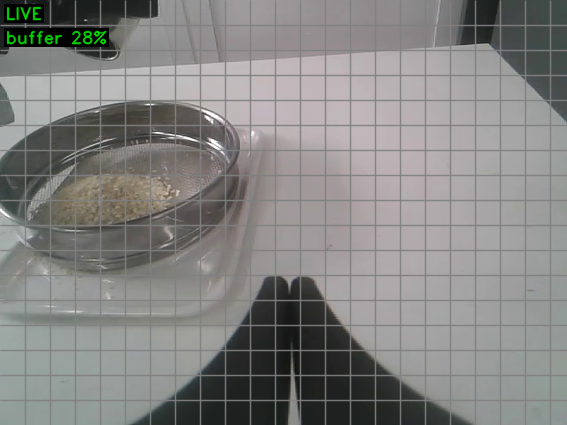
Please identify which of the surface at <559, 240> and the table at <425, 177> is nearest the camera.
surface at <559, 240>
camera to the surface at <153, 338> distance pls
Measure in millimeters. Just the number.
292
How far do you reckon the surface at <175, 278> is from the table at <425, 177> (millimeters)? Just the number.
242
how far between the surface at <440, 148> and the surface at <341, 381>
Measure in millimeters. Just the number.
413
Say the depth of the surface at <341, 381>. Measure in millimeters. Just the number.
69
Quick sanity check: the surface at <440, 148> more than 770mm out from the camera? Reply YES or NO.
NO.
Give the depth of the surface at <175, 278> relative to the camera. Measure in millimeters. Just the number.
332
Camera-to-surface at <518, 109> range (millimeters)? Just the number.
499
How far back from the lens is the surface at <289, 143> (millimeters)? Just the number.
475
